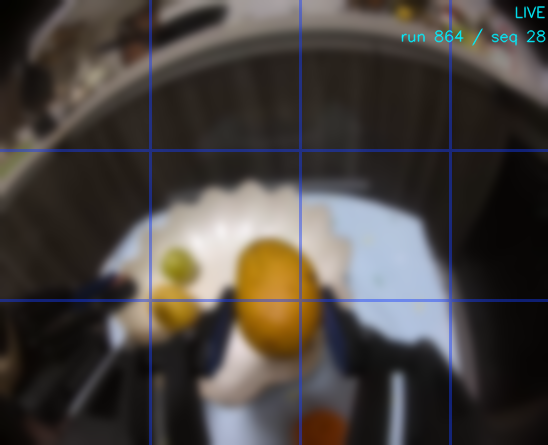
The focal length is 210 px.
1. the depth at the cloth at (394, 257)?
25.7 cm
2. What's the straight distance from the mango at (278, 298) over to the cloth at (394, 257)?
22.5 cm
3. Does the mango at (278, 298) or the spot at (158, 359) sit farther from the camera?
The mango at (278, 298)
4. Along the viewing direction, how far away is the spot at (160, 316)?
19.9 cm
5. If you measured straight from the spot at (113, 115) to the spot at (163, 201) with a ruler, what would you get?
31.6 cm
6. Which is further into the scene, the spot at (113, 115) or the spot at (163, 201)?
The spot at (163, 201)
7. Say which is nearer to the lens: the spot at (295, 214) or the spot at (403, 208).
The spot at (295, 214)
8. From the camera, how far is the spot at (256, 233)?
30.5 cm
